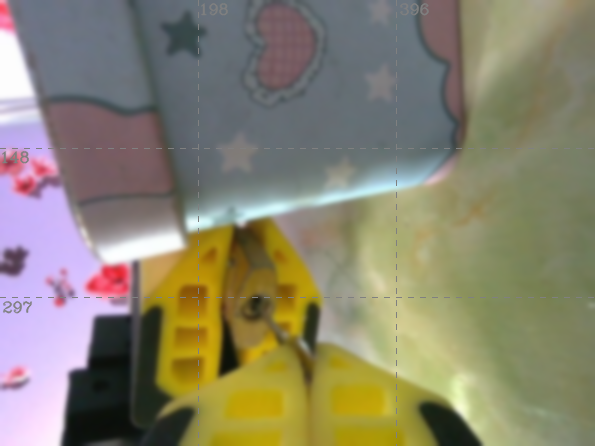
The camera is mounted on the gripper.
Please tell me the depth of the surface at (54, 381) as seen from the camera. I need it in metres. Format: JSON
{"estimate_m": 0.646}
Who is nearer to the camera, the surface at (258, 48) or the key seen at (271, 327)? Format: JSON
{"estimate": "surface at (258, 48)"}
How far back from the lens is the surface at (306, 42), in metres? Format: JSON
{"estimate_m": 0.064}
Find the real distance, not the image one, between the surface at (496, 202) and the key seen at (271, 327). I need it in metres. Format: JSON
{"estimate_m": 0.069}
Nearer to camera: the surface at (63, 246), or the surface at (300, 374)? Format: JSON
{"estimate": "surface at (300, 374)"}
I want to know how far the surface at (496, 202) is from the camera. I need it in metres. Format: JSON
{"estimate_m": 0.071}
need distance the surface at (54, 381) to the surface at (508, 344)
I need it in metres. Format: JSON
{"estimate_m": 0.794}
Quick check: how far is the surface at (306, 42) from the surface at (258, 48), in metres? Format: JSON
{"estimate_m": 0.009}
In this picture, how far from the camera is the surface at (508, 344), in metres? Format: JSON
{"estimate_m": 0.076}
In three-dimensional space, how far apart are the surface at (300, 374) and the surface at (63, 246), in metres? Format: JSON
{"estimate_m": 0.779}
